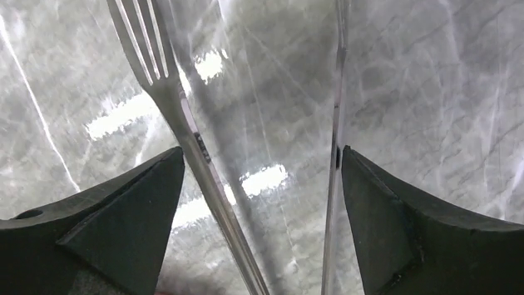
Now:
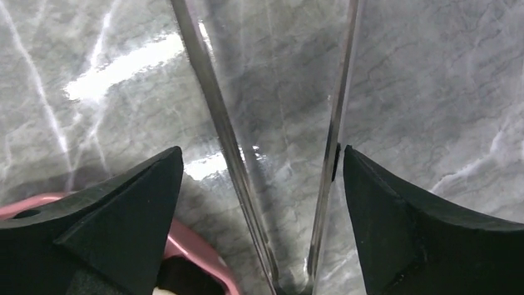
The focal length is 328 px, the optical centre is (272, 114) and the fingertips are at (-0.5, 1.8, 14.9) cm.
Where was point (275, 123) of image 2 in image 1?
[281, 229]
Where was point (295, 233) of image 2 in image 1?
out of view
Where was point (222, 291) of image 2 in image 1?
out of view
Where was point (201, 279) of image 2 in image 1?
out of view
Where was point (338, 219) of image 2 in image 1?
out of view
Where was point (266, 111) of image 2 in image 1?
[272, 220]
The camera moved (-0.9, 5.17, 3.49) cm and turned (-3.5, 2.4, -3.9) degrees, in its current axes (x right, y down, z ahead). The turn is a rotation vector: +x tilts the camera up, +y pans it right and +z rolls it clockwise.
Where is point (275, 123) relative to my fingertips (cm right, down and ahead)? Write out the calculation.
Same point in image 1: (281, 229)
Lens distortion: small
Without the rotation = (281, 229) rotated by (3.5, -2.4, 3.9) degrees = (260, 207)
Shift in y = 207 - 123 = 84 px
Pixels from centre = 207 - 114 = 93 px
Depth = (focal length × move down - pixels from centre × move ahead) / shift = (328 × 5.17 - 93 × 3.49) / 84 = (1695.76 - 324.57) / 84 = 1371.19 / 84 = 16.3 cm
Right of the camera = (x - centre x) × depth / focal length = (275 - 272) × 16.3 / 328 = 0.1 cm
Down from the camera = (y - centre y) × depth / focal length = (123 - 114) × 16.3 / 328 = 0.4 cm
Offset = (right, down, depth) - fingertips = (0.1, 0.4, 16.3) - (-0.5, 1.8, 14.9) = (0.6, -1.4, 1.4) cm
Is that point where the fingertips would close? no
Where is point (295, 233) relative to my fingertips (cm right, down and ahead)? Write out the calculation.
Same point in image 1: out of view, so can't triangulate
Depth by eye ≈ 18.3 cm
Right of the camera = (x - centre x) × depth / focal length = (295 - 272) × 18.3 / 328 = 1.3 cm
Down from the camera = (y - centre y) × depth / focal length = (233 - 114) × 18.3 / 328 = 6.6 cm
Offset = (right, down, depth) - fingertips = (1.3, 6.6, 18.3) - (-0.5, 1.8, 14.9) = (1.8, 4.8, 3.4) cm
Is that point where the fingertips would close? no
